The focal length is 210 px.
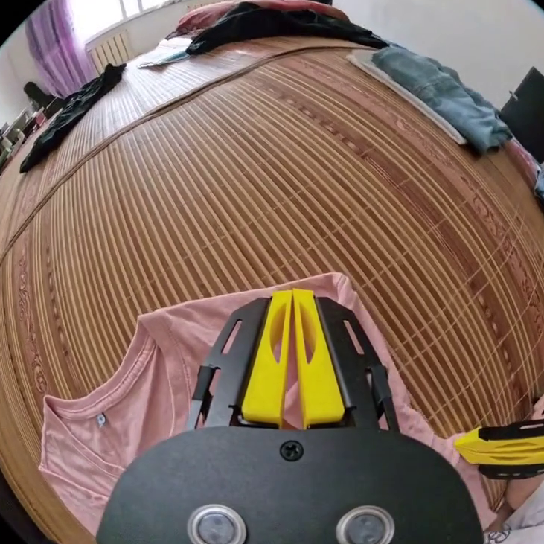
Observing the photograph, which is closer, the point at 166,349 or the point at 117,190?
the point at 166,349

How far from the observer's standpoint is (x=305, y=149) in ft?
1.345

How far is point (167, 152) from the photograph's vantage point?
0.446m

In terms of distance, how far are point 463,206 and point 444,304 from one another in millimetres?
239

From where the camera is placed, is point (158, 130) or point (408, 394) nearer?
point (408, 394)

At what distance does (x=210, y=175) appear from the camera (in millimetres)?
411

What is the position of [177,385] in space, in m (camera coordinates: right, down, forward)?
(-0.156, 0.176, 0.288)

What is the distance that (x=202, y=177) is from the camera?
41.1cm

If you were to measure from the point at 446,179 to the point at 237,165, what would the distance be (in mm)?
473

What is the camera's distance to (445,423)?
0.766 ft

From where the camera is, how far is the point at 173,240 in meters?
0.371

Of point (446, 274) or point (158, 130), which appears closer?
point (446, 274)

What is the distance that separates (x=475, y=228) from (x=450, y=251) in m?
0.114

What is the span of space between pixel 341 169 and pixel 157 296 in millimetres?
425

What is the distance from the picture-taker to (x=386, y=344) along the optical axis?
290 millimetres

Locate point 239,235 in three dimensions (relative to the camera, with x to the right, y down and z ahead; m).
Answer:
(-0.058, -0.064, 0.366)

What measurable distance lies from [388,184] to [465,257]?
218mm

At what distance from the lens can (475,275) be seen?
29.6 centimetres

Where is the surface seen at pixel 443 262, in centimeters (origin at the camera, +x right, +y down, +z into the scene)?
(32.3, -2.6, 31.4)

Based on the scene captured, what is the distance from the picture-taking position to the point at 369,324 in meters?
0.295

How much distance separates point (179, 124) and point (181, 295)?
0.483 m
